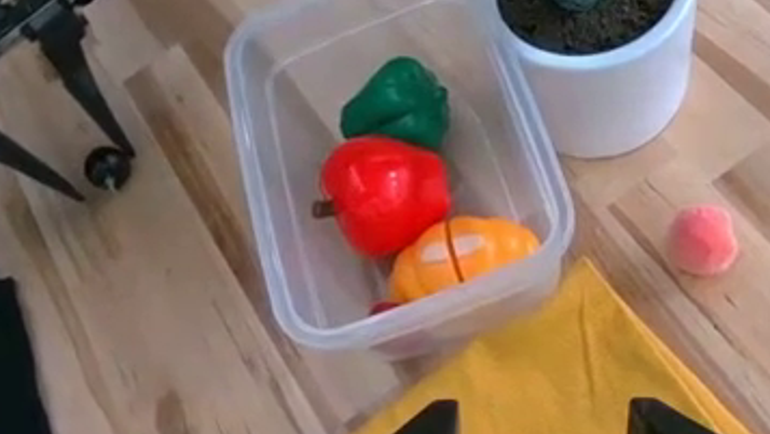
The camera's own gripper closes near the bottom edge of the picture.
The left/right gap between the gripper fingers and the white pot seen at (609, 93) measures 4.3 cm right.
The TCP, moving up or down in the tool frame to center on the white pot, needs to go 3.6 cm up.
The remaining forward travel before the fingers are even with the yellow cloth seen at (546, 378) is 18.9 cm.
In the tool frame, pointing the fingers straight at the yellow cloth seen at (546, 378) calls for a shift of 1.6 cm right and 8.5 cm down.
